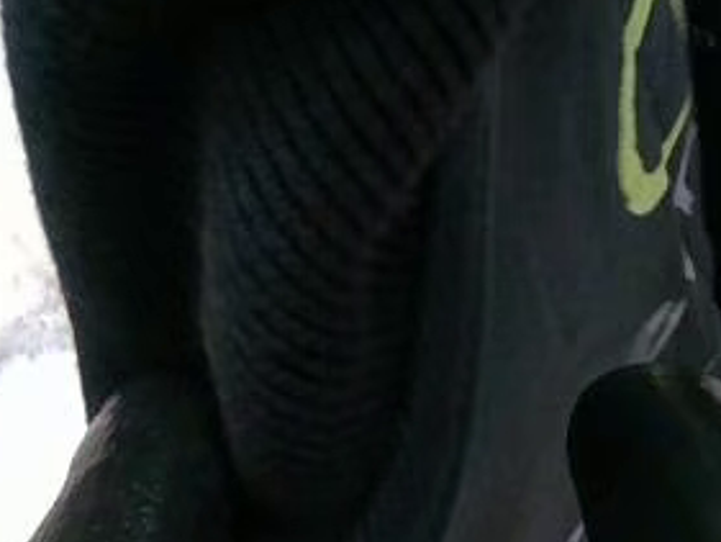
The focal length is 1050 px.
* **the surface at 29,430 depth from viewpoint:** 89 centimetres
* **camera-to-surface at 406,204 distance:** 7 centimetres
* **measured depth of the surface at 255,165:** 7 centimetres
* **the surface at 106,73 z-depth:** 7 centimetres
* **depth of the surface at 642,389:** 8 centimetres
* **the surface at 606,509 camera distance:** 8 centimetres
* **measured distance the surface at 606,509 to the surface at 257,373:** 3 centimetres
